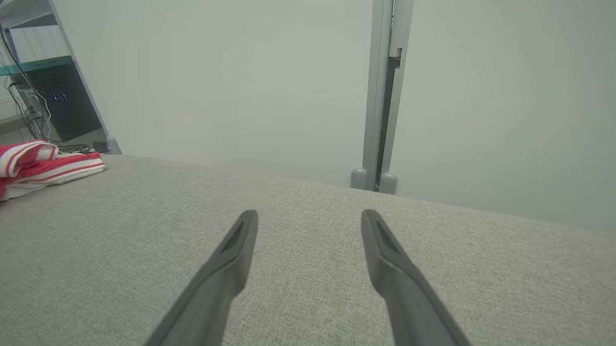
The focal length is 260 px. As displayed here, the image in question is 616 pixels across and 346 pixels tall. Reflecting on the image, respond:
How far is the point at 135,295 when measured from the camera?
18.4cm

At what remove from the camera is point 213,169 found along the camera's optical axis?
409 millimetres

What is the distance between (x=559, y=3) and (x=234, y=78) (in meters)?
0.645

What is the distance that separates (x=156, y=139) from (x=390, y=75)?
80.4cm

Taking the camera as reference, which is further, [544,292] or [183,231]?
[183,231]

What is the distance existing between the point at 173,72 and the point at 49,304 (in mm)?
712

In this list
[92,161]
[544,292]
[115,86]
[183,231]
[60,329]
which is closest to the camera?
[60,329]

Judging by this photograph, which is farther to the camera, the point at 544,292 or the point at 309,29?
the point at 309,29

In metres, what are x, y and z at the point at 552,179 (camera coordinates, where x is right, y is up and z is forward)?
(0.479, -0.012, 0.496)

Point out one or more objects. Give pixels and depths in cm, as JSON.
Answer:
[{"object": "garment", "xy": [24, 164], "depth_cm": 33.4}, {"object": "grey post", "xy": [385, 90], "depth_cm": 56.8}]

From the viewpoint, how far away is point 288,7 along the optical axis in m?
0.555

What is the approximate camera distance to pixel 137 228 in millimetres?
261

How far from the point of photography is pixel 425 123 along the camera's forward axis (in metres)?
0.549

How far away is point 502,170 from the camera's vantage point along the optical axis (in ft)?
1.729

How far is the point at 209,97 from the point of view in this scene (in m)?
0.738

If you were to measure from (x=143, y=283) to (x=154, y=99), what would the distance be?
790mm

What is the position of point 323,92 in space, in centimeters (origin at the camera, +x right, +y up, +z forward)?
(3.4, 18.4, 60.7)

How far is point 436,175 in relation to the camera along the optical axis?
587mm
